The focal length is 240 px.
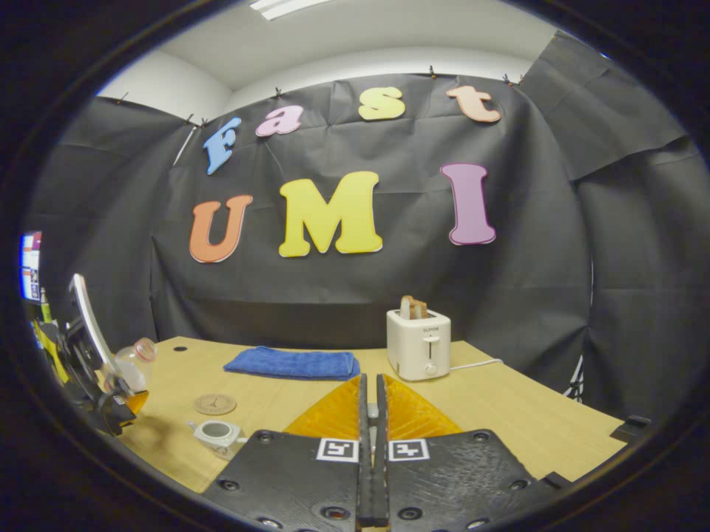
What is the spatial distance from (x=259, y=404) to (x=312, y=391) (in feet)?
0.418

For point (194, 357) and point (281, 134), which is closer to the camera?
point (194, 357)

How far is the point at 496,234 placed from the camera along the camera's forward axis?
2.126 feet

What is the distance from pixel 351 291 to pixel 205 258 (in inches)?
25.26

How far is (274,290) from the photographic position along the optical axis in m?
0.793

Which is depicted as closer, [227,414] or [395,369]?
[227,414]

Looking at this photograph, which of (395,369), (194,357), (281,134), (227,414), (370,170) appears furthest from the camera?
(281,134)

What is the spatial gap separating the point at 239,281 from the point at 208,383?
46.6cm

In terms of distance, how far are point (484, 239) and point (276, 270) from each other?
2.286 ft

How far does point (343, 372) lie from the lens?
1.753 ft

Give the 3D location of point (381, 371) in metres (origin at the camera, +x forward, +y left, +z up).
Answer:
(0.566, -0.064, -0.313)

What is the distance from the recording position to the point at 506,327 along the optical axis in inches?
24.82

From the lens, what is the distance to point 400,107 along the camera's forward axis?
32.49 inches

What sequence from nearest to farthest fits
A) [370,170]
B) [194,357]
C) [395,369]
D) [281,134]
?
[395,369] < [194,357] < [370,170] < [281,134]

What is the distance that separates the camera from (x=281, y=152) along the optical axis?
2.947 feet

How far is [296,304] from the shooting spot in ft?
2.528

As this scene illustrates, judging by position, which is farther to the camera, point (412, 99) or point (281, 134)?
point (281, 134)

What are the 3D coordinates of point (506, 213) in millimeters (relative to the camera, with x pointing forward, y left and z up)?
(636, -484, 198)

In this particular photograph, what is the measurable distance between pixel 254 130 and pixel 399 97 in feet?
2.451

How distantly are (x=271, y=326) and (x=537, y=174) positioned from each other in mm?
1119

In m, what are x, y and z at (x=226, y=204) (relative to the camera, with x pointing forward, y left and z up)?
(0.903, 0.566, 0.306)

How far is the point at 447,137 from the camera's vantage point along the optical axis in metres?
0.733

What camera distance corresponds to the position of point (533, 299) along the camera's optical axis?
0.595 metres
